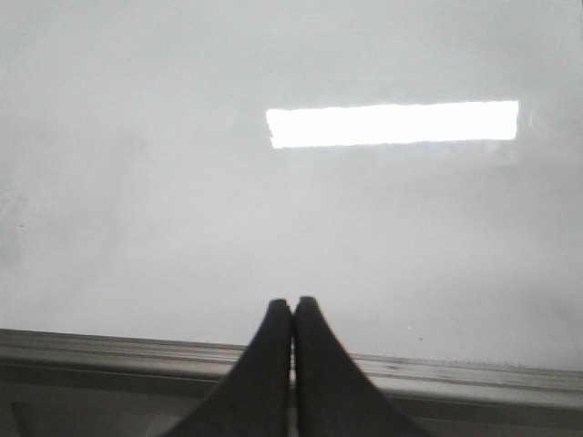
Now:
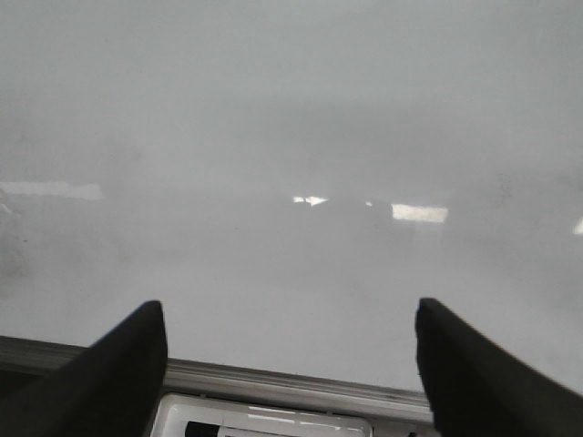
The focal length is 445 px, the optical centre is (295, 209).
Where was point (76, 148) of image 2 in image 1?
[87, 141]
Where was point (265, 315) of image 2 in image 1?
[254, 285]
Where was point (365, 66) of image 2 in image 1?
[343, 62]
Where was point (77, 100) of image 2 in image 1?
[96, 102]
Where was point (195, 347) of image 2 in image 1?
[178, 326]
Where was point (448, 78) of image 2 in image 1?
[414, 66]
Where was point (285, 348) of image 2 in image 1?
hidden
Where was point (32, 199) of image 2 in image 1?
[37, 187]
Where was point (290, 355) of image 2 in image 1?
hidden
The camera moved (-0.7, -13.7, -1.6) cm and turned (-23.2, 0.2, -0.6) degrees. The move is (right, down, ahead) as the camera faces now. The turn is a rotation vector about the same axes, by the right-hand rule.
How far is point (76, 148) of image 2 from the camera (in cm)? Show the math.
Match in image 1: (87, 141)
Lens distortion: small
Without the rotation = (87, 141) rotated by (23.2, -0.2, 0.6) degrees = (52, -71)
Disparity in y = -71 − 148 = -219 px
Pixels from centre = -71 − 209 = -280 px
Depth = (focal length × move down − pixels from centre × move ahead) / disparity = (445 × (-13.7) − (-280) × (-1.6)) / (-219) = (-6096.5 − 448) / (-219) = -6544.5 / (-219) = 29.9 cm
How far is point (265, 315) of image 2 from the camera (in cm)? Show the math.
Match in image 1: (254, 285)
Lens distortion: small
Without the rotation = (254, 285) rotated by (23.2, -0.2, 0.6) degrees = (252, 102)
Disparity in y = 102 − 315 = -213 px
Pixels from centre = 102 − 209 = -107 px
Depth = (focal length × move down − pixels from centre × move ahead) / disparity = (445 × (-13.7) − (-107) × (-1.6)) / (-213) = (-6096.5 − 171.2) / (-213) = -6267.7 / (-213) = 29.4 cm
